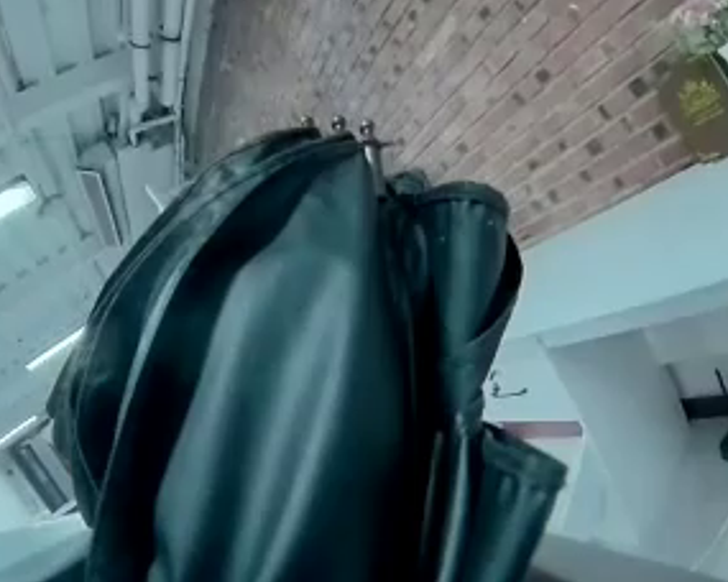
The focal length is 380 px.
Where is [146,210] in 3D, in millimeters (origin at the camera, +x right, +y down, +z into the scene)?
(-1799, -714, 2876)

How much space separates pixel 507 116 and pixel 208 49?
5.547 feet

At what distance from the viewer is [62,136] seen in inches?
76.02

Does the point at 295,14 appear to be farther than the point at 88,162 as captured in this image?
No

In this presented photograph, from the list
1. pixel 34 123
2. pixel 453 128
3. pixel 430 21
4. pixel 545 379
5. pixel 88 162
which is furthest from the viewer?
pixel 88 162

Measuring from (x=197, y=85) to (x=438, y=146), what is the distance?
1697 mm

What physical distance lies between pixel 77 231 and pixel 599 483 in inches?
154.30

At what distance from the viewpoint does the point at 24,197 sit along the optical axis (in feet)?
5.236

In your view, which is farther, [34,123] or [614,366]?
[34,123]

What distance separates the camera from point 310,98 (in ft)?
5.319

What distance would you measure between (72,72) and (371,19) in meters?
1.689

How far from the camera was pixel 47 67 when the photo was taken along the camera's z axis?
4.855 feet

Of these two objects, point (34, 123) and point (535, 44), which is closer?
point (535, 44)

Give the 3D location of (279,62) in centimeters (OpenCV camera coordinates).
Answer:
(-34.5, -105.3, 160.2)

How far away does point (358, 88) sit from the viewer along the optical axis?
1.430 metres

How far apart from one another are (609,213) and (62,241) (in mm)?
3848

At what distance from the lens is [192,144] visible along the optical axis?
2620 mm

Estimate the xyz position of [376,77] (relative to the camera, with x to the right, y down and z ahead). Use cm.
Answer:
(7.0, -78.6, 135.4)

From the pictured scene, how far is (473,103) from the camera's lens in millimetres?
1184

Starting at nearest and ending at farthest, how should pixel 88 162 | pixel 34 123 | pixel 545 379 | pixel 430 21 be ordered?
pixel 545 379 < pixel 430 21 < pixel 34 123 < pixel 88 162

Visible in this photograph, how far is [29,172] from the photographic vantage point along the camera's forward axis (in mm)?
1905

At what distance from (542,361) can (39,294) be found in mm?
4071

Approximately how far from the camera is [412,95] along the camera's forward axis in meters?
1.305
